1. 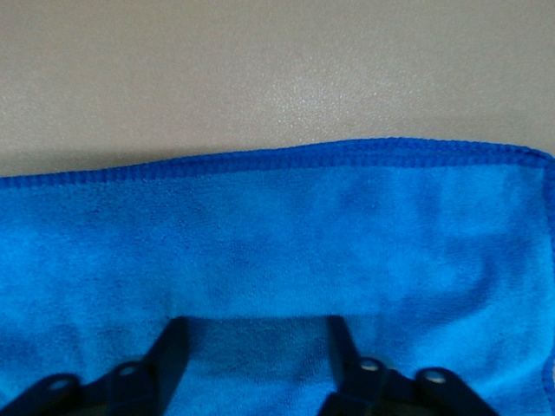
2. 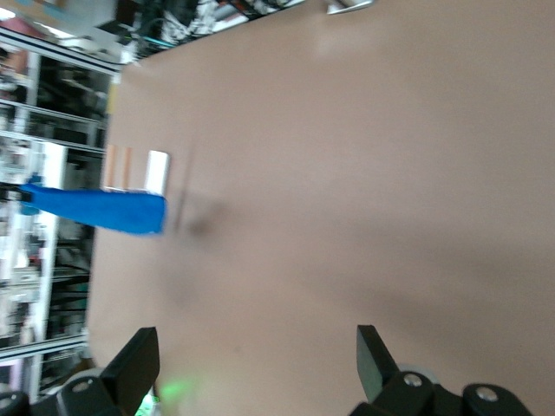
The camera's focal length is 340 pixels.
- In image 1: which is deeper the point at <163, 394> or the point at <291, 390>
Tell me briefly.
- the point at <291, 390>
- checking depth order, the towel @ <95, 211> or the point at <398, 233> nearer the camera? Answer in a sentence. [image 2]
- It's the point at <398, 233>.
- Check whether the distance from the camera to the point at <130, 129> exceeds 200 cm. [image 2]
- No
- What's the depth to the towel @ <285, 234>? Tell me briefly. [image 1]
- 13.9 cm or so.
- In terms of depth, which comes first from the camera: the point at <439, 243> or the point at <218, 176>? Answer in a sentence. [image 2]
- I'd say the point at <439, 243>.
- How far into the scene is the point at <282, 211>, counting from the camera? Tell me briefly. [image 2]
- About 61.8 cm.
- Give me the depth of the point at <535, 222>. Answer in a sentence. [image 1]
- Its depth is about 13.8 cm.
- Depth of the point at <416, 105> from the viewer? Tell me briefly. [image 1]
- Depth: 13.5 cm.
